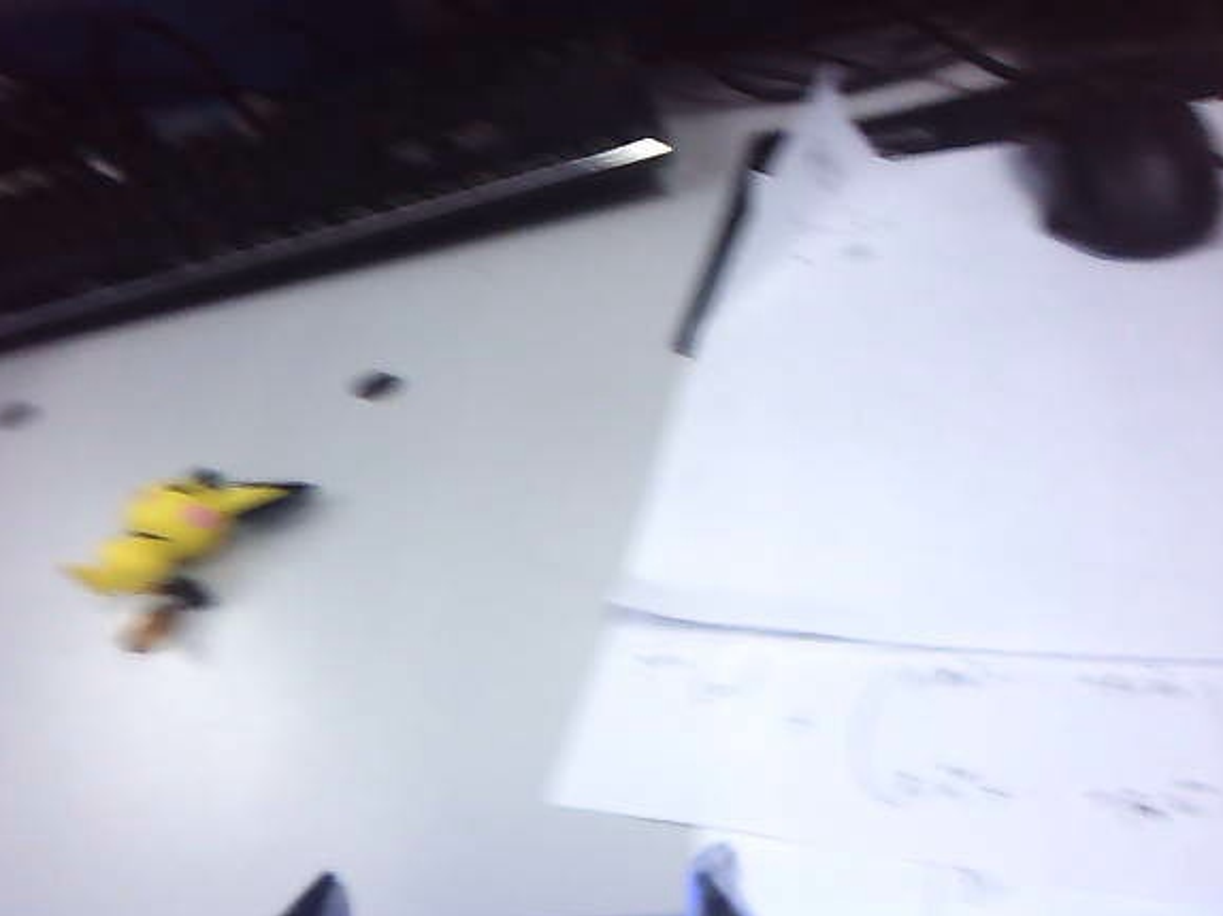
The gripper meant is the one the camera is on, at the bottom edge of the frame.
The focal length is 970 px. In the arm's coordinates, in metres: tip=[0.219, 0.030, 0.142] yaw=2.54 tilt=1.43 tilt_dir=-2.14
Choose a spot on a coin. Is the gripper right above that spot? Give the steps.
Coin: pixel (150, 627)
Where the gripper would land: below the image
Error right in the image ≈ -0.176 m
Error up in the image ≈ 0.173 m
Image right, in the arm's axes = (cos(yaw), sin(yaw)) = (cos(2.54), sin(2.54)) = (-0.824, 0.566)
Image up, in the arm's axes = (-sin(yaw), cos(yaw)) = (-0.566, -0.824)
Move = error right × image right + error up × image up = -0.176 × (-0.824, 0.566) + 0.173 × (-0.566, -0.824) = (0.047, -0.242) m
New position = tip + move = (0.219, 0.030) + (0.047, -0.242) = (0.266, -0.212) m
Length of the move = √(0.047² + (-0.242)²) = 0.247 m
Lined up (within 0.02 m)? 0.247 ≥ 0.02, so no
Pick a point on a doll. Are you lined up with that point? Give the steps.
Doll: pixel (171, 540)
Where the gripper would land: below the image
Error right in the image ≈ -0.168 m
Error up in the image ≈ 0.197 m
Image right, in the arm's axes = (cos(yaw), sin(yaw)) = (cos(2.54), sin(2.54)) = (-0.824, 0.566)
Image up, in the arm's axes = (-sin(yaw), cos(yaw)) = (-0.566, -0.824)
Move = error right × image right + error up × image up = -0.168 × (-0.824, 0.566) + 0.197 × (-0.566, -0.824) = (0.027, -0.257) m
New position = tip + move = (0.219, 0.030) + (0.027, -0.257) = (0.246, -0.227) m
Length of the move = √(0.027² + (-0.257)²) = 0.258 m
Lined up (within 0.02 m)? 0.258 ≥ 0.02, so no
